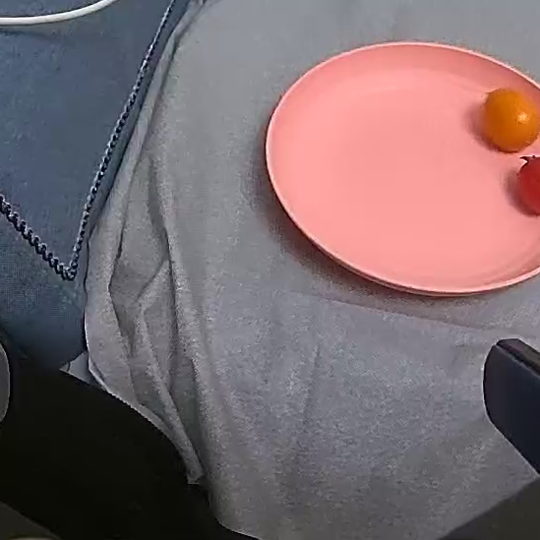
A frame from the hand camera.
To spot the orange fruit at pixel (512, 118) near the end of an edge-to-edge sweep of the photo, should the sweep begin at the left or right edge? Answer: left
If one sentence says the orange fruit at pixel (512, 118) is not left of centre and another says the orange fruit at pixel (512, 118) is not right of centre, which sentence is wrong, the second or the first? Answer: the second
